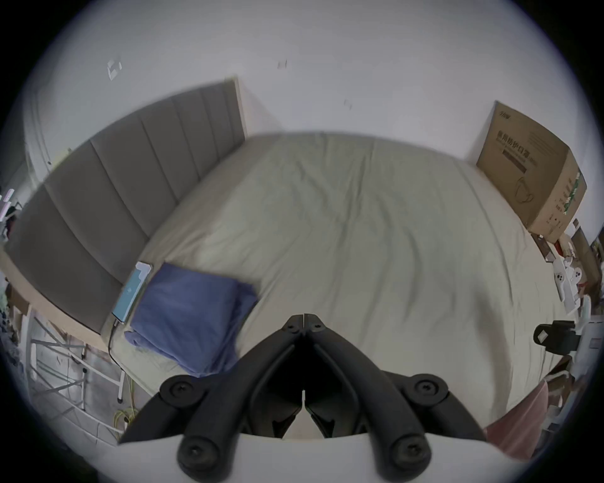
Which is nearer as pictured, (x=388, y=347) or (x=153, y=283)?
(x=388, y=347)

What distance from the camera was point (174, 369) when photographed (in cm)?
19.6

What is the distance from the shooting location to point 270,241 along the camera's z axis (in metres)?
0.370

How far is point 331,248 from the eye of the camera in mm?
349

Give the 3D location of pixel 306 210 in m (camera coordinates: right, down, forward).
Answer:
(0.011, -0.078, 0.427)

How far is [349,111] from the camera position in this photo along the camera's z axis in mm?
751

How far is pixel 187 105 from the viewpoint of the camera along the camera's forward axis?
424mm

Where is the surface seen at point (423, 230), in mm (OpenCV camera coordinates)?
(293, -28, 371)

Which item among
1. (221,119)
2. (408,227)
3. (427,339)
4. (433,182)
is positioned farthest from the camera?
(221,119)

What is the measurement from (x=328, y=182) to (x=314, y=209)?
0.136 m

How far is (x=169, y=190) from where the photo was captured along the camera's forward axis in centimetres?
46.4

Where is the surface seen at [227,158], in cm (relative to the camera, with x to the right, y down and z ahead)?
(-33.4, -37.5, 70.4)

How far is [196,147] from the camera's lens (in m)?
0.543

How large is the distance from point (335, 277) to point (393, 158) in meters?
0.623

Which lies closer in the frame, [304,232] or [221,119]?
[304,232]

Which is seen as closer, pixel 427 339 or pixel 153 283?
pixel 427 339

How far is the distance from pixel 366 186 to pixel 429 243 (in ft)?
0.801

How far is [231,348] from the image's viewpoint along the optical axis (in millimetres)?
229

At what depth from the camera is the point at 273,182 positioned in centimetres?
52.2

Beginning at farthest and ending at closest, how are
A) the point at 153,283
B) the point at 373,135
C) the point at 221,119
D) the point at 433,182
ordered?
the point at 373,135 > the point at 221,119 > the point at 433,182 > the point at 153,283

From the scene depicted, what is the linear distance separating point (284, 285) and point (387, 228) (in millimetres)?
261

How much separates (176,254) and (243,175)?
1.152 feet

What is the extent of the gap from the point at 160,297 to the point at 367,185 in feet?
1.900
